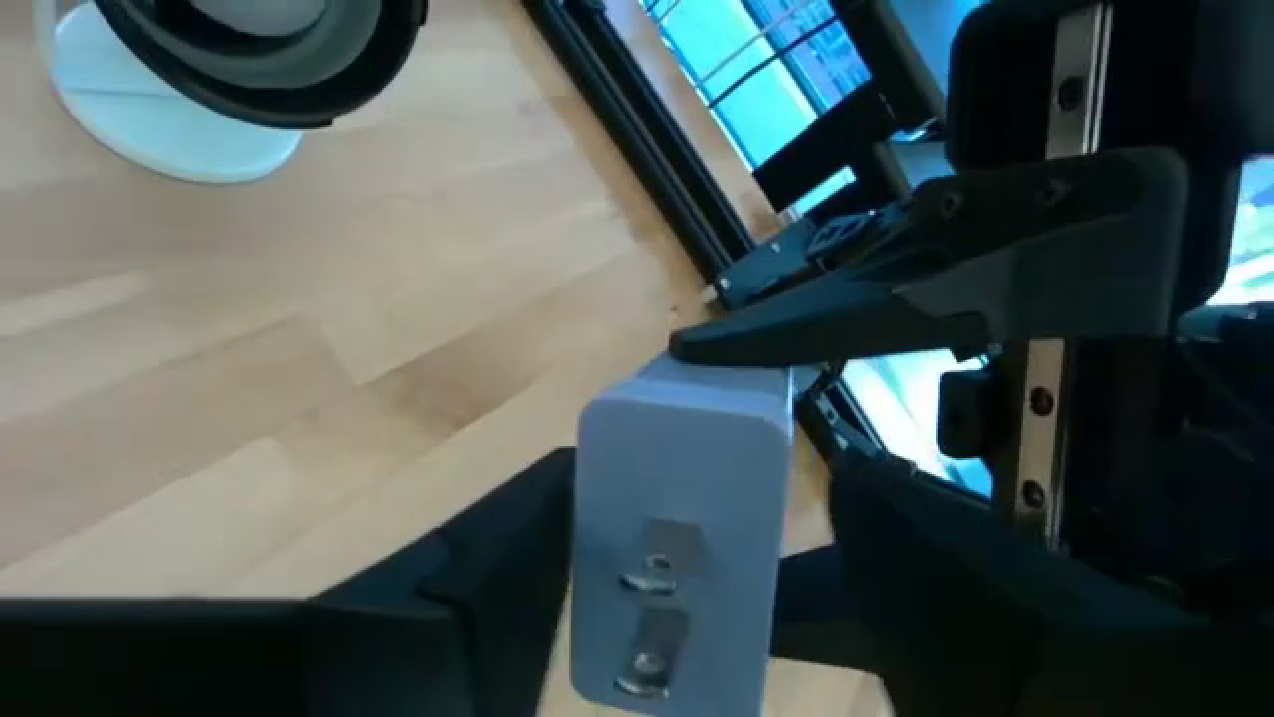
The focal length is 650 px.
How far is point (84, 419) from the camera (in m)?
0.256
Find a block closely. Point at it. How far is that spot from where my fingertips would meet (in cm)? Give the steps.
Where the fingertips would meet: pixel (702, 477), depth ≈ 11.0 cm
Block closely: pixel (600, 520), depth ≈ 8.6 cm
Ahead = object depth - fingertip depth = 8.6 - 11.0 = -2.4 cm
Right of the fingertips ≈ -1.6 cm
Down from the fingertips ≈ 0.2 cm
Distance = sqrt(ahead^2 + right^2 + down^2) = sqrt((-2.4)^2 + (-1.6)^2 + 0.2^2) = 2.9 cm
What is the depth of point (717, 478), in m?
0.082
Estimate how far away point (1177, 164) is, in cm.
10.0
